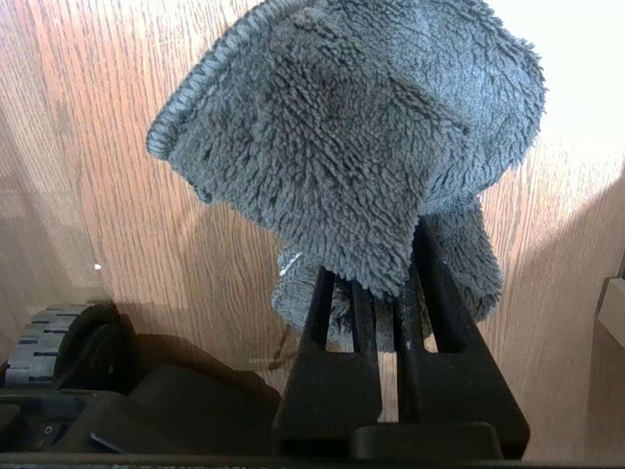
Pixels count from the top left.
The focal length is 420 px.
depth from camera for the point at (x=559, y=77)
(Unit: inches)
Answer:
13.4 in
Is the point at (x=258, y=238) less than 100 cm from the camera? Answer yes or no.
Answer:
Yes
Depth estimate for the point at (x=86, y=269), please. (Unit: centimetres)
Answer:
55.6 cm
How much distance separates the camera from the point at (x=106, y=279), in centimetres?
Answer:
56.0 cm
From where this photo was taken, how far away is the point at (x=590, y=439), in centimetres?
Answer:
49.0 cm
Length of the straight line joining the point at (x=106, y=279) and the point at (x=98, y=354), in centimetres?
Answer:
9.7 cm
